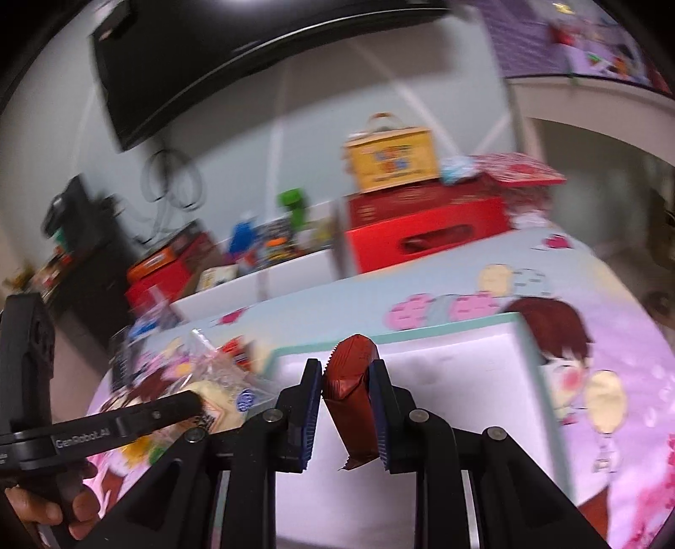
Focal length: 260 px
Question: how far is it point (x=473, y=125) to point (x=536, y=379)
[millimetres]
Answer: 692

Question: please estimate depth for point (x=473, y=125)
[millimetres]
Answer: 541

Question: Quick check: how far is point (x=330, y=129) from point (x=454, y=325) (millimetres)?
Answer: 594

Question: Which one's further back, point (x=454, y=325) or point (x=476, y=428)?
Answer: point (x=454, y=325)

